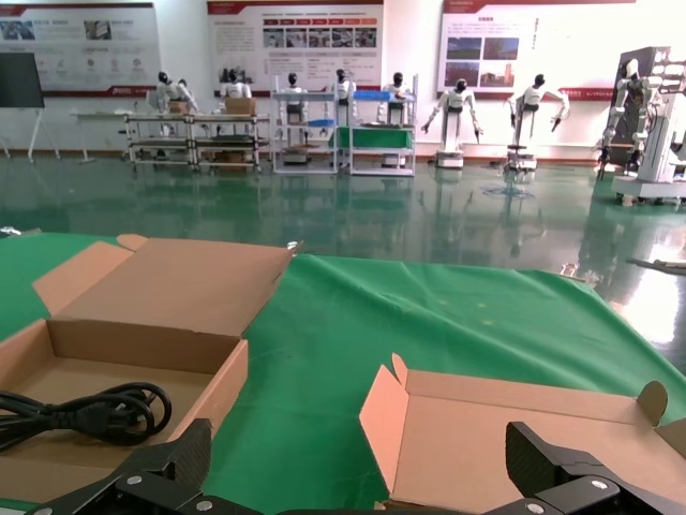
Prompt: How far away does point x=172, y=243 sit from the point where this was shot in m? Digits only.
Response: 0.63

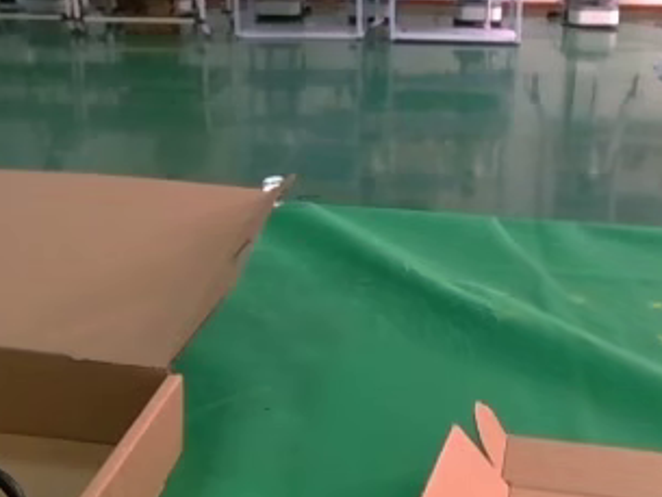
Prompt: How far away does point x=218, y=27 sit from the point where this was shot in m? Digits only.
Response: 5.20

